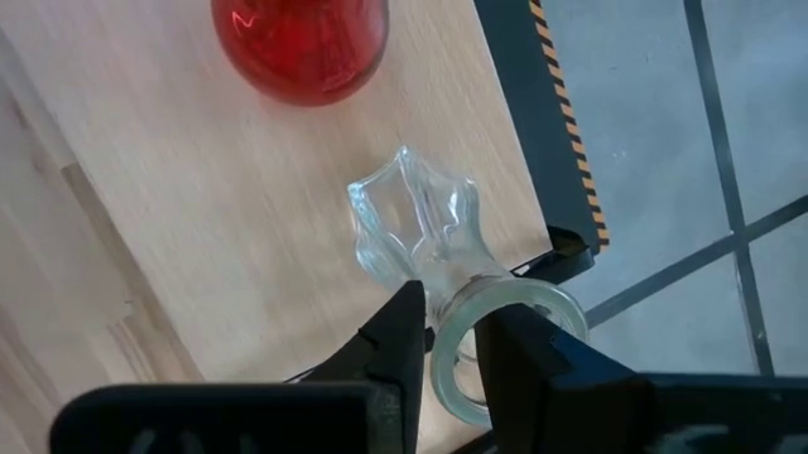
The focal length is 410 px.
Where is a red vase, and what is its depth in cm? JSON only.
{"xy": [304, 44], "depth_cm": 14.2}
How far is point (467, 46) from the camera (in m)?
0.208
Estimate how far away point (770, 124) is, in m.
1.564
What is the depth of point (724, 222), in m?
1.572
